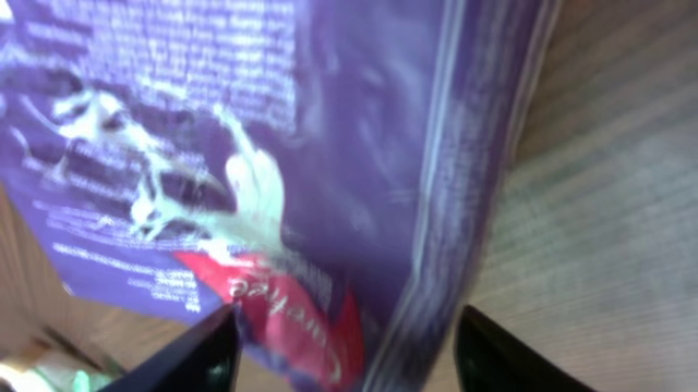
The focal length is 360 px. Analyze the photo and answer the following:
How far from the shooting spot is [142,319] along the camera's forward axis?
284mm

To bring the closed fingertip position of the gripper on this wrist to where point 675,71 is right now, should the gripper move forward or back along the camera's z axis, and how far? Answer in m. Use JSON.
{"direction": "back", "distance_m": 0.020}

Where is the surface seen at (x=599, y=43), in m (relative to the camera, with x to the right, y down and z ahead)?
(0.056, -0.033, 0.077)

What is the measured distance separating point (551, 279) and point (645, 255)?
0.026m

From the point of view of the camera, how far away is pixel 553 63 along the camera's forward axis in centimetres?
8.2

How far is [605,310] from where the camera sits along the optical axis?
4.50 inches

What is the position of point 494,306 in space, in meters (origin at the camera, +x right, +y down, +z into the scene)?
(0.056, 0.042, 0.132)

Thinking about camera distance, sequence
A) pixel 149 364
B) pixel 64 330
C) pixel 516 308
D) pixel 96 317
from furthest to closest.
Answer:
1. pixel 64 330
2. pixel 96 317
3. pixel 516 308
4. pixel 149 364

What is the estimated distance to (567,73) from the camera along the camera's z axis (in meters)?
0.082

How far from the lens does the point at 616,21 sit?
0.074m

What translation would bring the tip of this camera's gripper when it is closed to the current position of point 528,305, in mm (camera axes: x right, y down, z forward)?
(65, 5, 31)

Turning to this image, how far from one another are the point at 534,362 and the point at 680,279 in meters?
0.071

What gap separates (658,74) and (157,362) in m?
0.117

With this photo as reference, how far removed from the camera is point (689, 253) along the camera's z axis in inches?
3.72

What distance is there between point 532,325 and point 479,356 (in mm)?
66

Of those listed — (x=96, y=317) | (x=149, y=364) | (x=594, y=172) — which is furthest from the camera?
(x=96, y=317)

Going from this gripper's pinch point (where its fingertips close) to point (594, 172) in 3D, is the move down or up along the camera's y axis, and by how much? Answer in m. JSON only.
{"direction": "up", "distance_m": 0.041}

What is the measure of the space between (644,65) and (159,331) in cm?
33.1

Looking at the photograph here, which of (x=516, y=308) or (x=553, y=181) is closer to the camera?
(x=553, y=181)

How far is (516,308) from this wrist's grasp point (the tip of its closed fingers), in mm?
71

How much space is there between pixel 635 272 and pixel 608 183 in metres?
0.033

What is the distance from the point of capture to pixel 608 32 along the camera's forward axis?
7.6cm

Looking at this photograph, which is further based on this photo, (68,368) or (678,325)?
(68,368)

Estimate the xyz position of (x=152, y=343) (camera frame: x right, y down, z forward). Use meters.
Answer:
(-0.170, 0.131, 0.308)

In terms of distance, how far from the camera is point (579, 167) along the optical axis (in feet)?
0.305

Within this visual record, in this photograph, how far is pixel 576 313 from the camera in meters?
0.120

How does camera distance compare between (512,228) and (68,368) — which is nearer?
(512,228)
